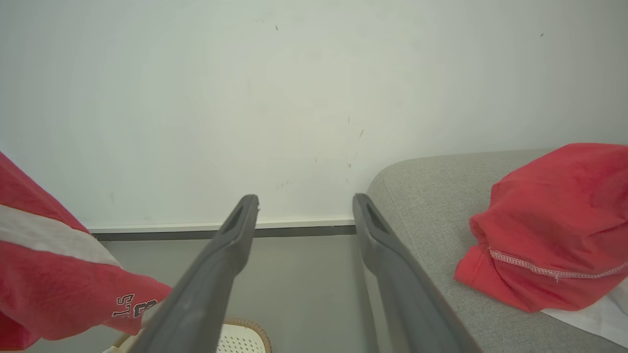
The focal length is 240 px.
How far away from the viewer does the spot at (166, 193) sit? The spot at (166, 193) sits about 73.0cm away.
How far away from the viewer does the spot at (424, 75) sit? The spot at (424, 75) sits about 52.0cm away.
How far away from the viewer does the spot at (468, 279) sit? The spot at (468, 279) sits about 23.0cm away.
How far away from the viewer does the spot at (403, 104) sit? The spot at (403, 104) sits about 55.6cm away.
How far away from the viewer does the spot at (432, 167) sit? The spot at (432, 167) sits about 42.7cm away.
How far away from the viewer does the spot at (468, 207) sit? The spot at (468, 207) sits about 32.1cm away.
